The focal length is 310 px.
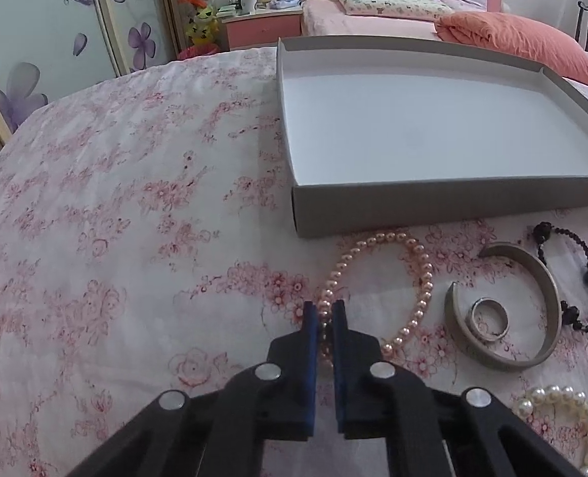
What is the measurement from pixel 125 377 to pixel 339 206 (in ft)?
0.41

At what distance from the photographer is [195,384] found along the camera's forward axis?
0.11m

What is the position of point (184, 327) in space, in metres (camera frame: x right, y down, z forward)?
(-0.049, 0.040, 0.130)

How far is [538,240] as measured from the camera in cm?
13.6

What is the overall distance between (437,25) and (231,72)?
1.45m

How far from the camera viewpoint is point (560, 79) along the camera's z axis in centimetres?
22.5

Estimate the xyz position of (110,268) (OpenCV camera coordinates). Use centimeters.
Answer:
(-10.2, 1.7, 15.1)

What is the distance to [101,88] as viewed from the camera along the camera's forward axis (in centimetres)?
31.5

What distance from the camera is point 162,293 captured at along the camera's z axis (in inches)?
5.52

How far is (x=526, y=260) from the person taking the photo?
0.13 m

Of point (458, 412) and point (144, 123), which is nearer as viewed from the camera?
point (458, 412)

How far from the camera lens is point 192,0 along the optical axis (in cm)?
141.9

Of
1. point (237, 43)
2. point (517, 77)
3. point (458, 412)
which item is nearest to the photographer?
point (458, 412)

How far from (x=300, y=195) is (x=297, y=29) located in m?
1.84

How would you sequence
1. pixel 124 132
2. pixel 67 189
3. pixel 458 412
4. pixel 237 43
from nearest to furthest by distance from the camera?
1. pixel 458 412
2. pixel 67 189
3. pixel 124 132
4. pixel 237 43

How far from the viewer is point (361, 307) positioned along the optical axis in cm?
13.0

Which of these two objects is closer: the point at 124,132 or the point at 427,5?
the point at 124,132

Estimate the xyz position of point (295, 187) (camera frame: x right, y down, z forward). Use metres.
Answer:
(0.000, -0.021, 0.124)

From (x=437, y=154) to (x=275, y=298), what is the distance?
5.52 inches

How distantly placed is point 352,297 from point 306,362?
0.198 feet

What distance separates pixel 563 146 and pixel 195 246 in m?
0.31

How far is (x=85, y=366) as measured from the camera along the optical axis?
0.388 ft

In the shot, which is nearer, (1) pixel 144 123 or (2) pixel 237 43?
(1) pixel 144 123
